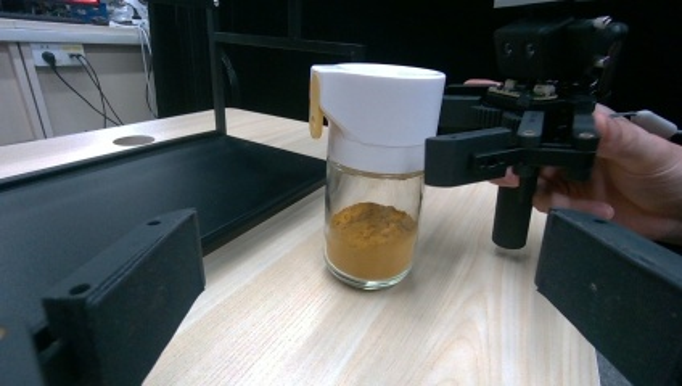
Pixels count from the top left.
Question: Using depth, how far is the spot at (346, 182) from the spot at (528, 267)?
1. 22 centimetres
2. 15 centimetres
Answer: 2.

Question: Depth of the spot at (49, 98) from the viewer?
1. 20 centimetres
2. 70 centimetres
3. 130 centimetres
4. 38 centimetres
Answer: 3.

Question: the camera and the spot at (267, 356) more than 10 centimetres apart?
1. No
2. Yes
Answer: 2.

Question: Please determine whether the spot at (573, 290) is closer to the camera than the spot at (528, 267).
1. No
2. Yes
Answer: 2.

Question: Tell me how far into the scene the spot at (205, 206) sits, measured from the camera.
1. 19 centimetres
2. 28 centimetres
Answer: 2.

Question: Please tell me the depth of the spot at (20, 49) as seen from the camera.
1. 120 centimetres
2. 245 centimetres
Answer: 1.

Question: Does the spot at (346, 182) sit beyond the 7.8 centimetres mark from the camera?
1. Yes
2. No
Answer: 1.

